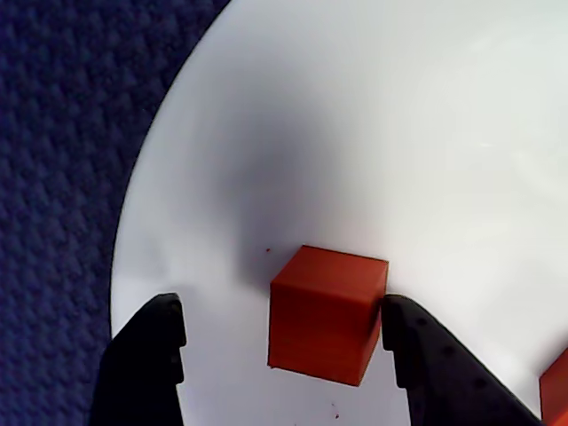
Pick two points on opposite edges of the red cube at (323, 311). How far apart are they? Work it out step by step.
Real span ≈ 3.3 cm
Opposite edges: (312, 375), (335, 251)
Apparent span = √((335 − 312)² + (375 − 251)²) = 126 px
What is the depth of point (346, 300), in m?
0.107
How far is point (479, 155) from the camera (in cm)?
10.9
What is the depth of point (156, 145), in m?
0.123
